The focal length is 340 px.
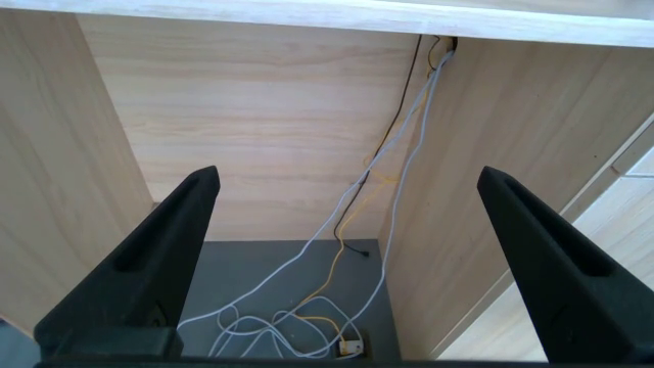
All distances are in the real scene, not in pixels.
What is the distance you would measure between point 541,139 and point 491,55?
18.8 cm

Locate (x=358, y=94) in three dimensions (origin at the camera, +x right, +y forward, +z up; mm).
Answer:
(73, 784, 237)

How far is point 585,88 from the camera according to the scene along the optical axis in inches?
15.51

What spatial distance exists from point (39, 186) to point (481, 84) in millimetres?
759

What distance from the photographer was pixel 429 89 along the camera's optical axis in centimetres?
74.7

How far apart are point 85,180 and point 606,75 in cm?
83.4

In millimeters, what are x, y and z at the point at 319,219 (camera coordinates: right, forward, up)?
(-24, 1101, -76)

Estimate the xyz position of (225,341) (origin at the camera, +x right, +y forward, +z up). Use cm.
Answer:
(-29.0, 96.7, -41.5)

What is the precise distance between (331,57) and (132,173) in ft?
1.827

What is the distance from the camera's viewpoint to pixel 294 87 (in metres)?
0.763

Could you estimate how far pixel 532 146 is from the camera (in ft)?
1.560

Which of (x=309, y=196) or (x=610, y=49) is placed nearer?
(x=610, y=49)

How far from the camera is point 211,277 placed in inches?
41.81

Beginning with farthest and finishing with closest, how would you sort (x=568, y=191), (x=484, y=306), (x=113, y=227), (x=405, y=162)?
(x=405, y=162) > (x=113, y=227) > (x=484, y=306) > (x=568, y=191)

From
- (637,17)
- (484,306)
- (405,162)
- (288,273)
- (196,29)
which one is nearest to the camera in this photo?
(637,17)

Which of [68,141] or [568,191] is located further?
[68,141]

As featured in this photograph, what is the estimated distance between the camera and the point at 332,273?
3.621 feet

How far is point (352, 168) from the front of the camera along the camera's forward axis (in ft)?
3.107

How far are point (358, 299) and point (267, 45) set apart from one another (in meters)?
0.769

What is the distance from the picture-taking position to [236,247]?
1.122m

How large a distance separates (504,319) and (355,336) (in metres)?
0.489

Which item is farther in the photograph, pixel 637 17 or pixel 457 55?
pixel 457 55

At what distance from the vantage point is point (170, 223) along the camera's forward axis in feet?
0.311
